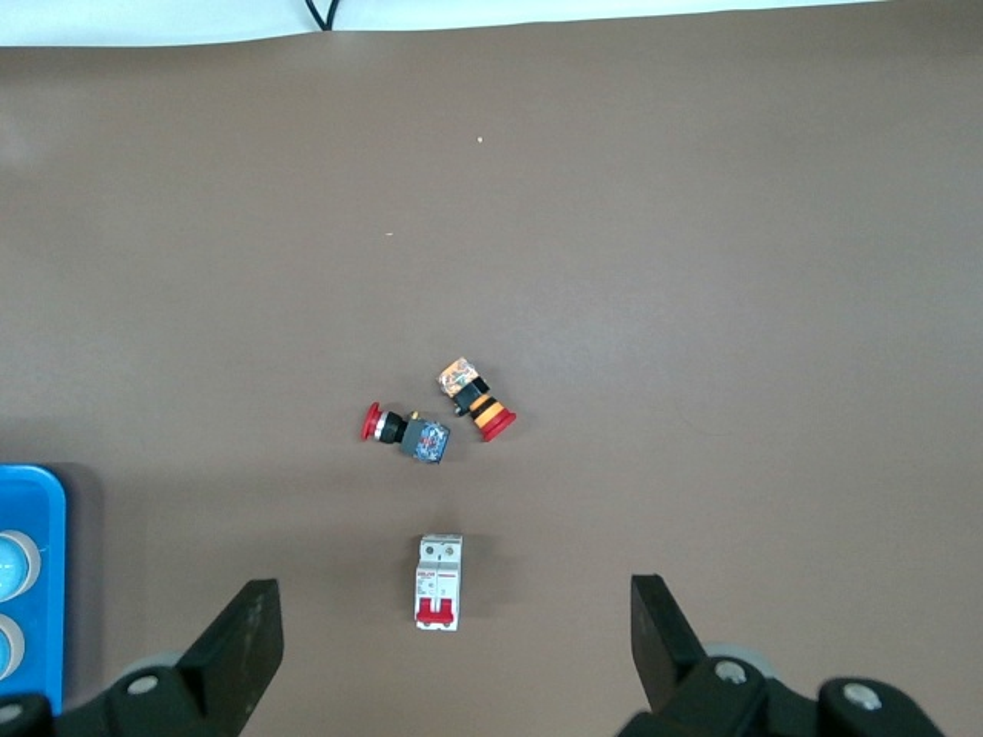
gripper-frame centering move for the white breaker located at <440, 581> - Left by 3 cm, then down by 16 cm
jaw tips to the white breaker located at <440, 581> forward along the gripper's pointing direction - 32 cm
